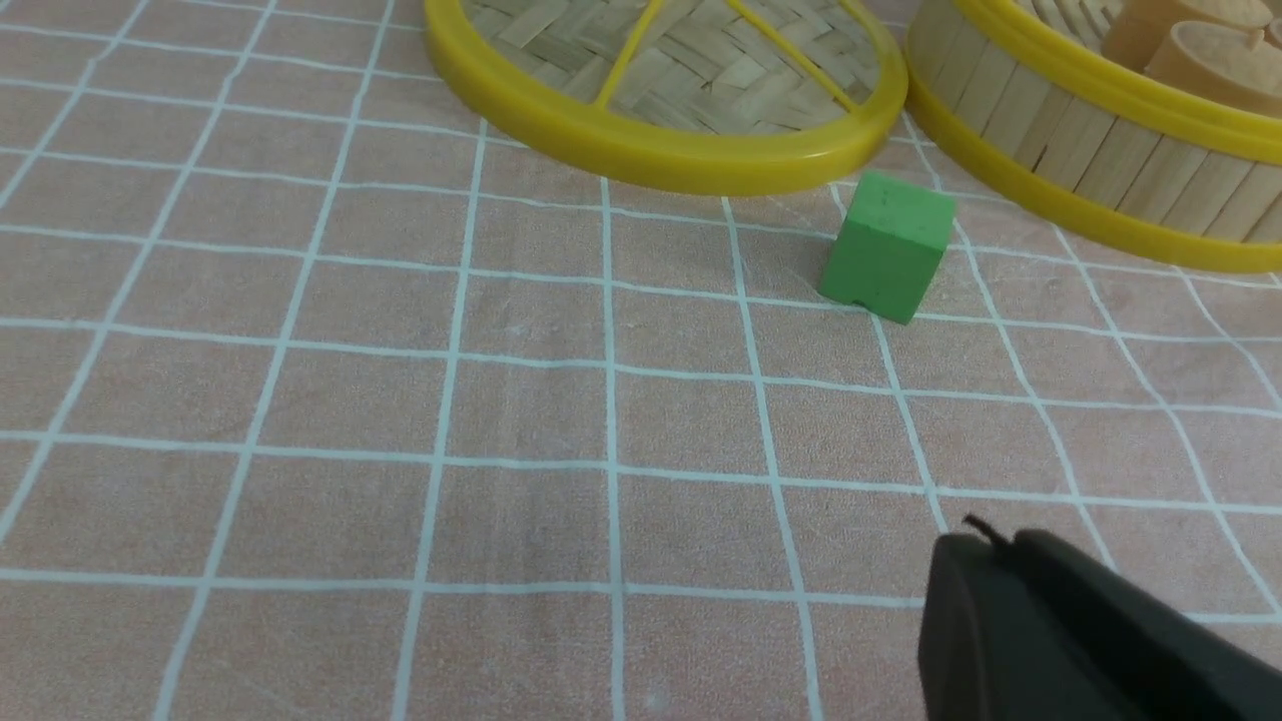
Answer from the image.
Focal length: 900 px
0.6 inches of clearance, enough for the green cube?
[A] Yes [B] No
=> [B] No
How far is the green cube from where the picture was taken?
[A] 31.4 inches [B] 12.0 inches [C] 19.4 inches
=> [B] 12.0 inches
